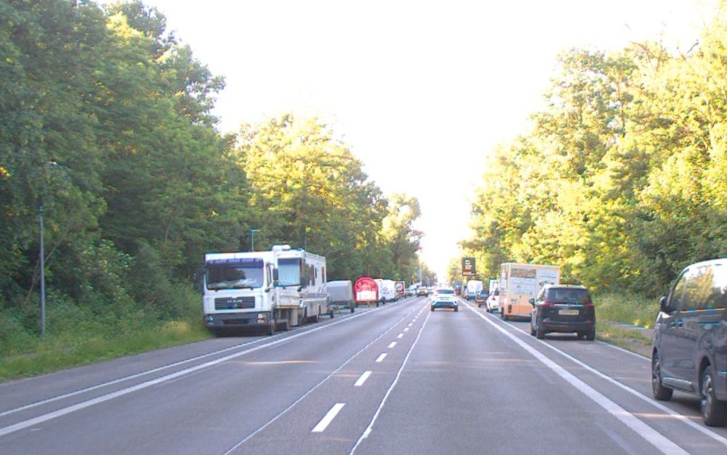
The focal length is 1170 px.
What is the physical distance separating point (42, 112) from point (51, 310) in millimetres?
6432

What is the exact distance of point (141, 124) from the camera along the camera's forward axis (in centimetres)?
5504

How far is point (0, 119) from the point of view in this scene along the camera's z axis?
35291mm

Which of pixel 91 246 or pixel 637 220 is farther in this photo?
pixel 637 220

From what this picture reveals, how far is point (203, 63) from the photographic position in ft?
256

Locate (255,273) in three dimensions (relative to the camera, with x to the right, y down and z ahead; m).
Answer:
(-3.77, 1.56, 41.96)

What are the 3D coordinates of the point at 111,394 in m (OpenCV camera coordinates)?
(-3.80, 2.42, 18.16)

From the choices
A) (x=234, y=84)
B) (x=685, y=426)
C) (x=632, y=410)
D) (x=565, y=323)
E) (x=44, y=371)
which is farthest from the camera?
(x=234, y=84)

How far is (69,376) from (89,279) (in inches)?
874

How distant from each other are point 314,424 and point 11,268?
1244 inches

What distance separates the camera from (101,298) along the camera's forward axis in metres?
45.8

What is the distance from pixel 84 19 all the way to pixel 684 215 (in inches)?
963

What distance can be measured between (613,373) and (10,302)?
26.5 meters

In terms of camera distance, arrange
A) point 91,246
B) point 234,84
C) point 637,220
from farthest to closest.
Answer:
point 234,84 > point 637,220 > point 91,246

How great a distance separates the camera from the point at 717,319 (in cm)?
1274

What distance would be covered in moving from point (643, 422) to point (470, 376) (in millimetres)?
6776

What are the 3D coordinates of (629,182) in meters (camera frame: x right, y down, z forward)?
(13.20, -2.17, 57.66)

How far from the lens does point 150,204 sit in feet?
171

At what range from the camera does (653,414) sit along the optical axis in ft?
47.3

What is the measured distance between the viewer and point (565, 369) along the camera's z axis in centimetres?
2255

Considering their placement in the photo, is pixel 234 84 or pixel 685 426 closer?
pixel 685 426

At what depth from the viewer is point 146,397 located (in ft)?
56.7

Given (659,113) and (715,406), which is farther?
(659,113)
